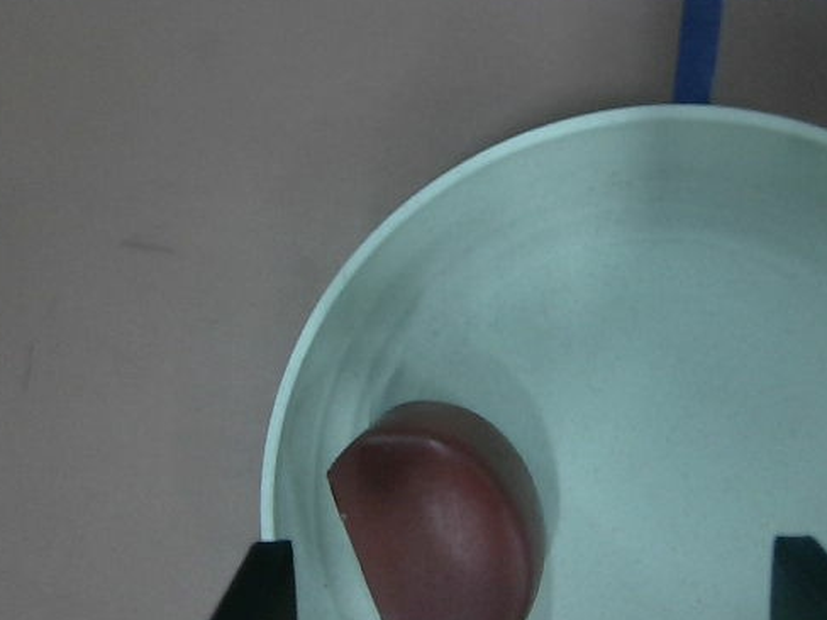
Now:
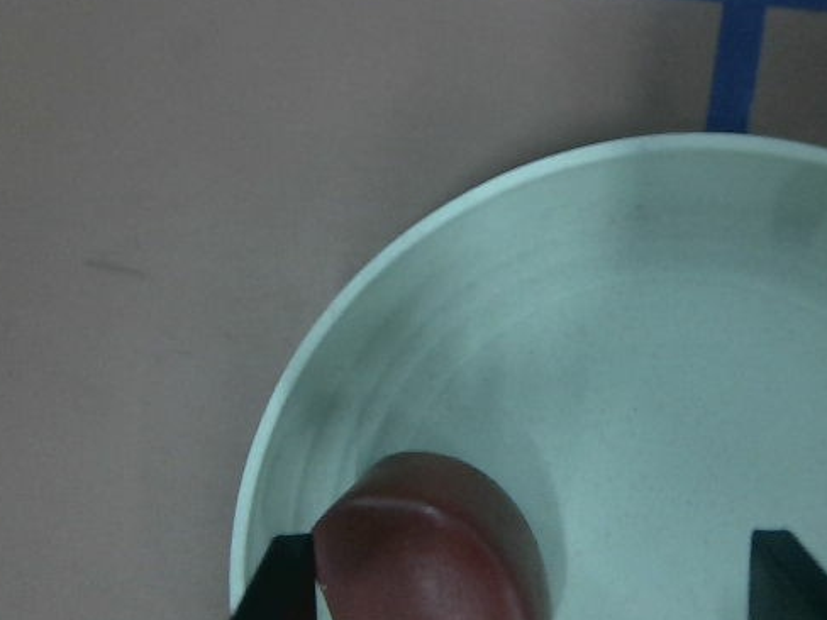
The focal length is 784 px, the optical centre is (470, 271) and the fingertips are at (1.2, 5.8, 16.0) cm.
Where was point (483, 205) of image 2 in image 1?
[477, 174]
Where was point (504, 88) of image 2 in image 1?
[492, 72]
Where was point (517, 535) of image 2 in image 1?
[514, 470]
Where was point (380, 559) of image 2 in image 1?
[392, 489]
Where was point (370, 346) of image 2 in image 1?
[378, 307]
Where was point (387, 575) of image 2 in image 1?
[398, 501]
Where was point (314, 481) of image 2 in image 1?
[332, 429]
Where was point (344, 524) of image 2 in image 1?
[360, 458]
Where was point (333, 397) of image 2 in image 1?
[346, 354]
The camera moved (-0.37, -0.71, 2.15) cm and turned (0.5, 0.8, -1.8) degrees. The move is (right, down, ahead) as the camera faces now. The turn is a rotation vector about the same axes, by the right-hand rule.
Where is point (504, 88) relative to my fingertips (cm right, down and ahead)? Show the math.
Match in image 1: (492, 72)
Lens distortion: small
Without the rotation = (492, 72) rotated by (-0.5, -0.8, 1.8) degrees = (487, 80)
Parallax in x = 487 - 504 = -17 px
Pixels from centre = 487 - 470 = 17 px
Depth = (focal length × move right - pixels from centre × move ahead) / parallax = (784 × (-0.37) - 17 × 2.15) / (-17) = (-290.08 - 36.55) / (-17) = -326.63 / (-17) = 19.2 cm
Right of the camera = (x - centre x) × depth / focal length = (504 - 470) × 19.2 / 784 = 0.8 cm
Down from the camera = (y - centre y) × depth / focal length = (88 - 271) × 19.2 / 784 = -4.5 cm
Offset = (right, down, depth) - fingertips = (0.8, -4.5, 19.2) - (1.2, 5.8, 16.0) = (-0.4, -10.3, 3.2) cm
Between the fingers? no
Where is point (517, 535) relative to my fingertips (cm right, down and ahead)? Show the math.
Match in image 1: (514, 470)
Lens distortion: small
Without the rotation = (514, 470) rotated by (-0.5, -0.8, 1.8) degrees = (497, 478)
Parallax in y = 478 - 535 = -57 px
Pixels from centre = 478 - 271 = 207 px
Depth = (focal length × move down - pixels from centre × move ahead) / parallax = (784 × (-0.71) - 207 × 2.15) / (-57) = (-556.64 - 445.05) / (-57) = -1001.69 / (-57) = 17.6 cm
Right of the camera = (x - centre x) × depth / focal length = (517 - 470) × 17.6 / 784 = 1.1 cm
Down from the camera = (y - centre y) × depth / focal length = (535 - 271) × 17.6 / 784 = 5.9 cm
Offset = (right, down, depth) - fingertips = (1.1, 5.9, 17.6) - (1.2, 5.8, 16.0) = (-0.1, 0.1, 1.6) cm
Between the fingers? maybe
